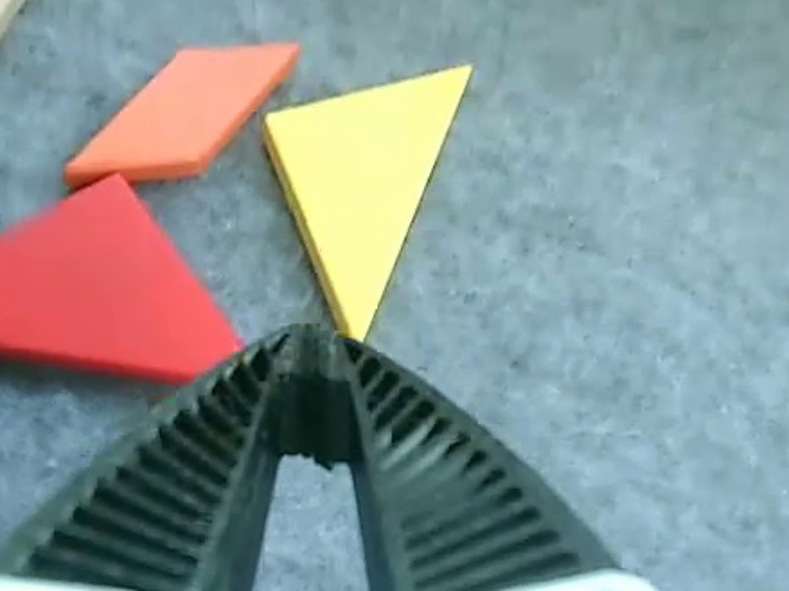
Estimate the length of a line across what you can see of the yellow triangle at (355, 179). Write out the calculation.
Real size ≈ 4.5 cm
Opposite edges: (266, 145), (417, 204)
Apparent size = √((417 − 266)² + (204 − 145)²) = 162 px
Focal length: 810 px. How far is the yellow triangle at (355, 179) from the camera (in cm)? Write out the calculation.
Depth = focal length × real size ÷ apparent size = 810 × 4.5 ÷ 162 = 22.5 cm
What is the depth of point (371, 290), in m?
0.211
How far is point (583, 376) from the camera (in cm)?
22.8
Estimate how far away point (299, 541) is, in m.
0.191
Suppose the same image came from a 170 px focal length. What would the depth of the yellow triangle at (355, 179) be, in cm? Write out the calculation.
Depth = focal length × real size ÷ apparent size = 170 × 4.5 ÷ 162 = 4.7 cm
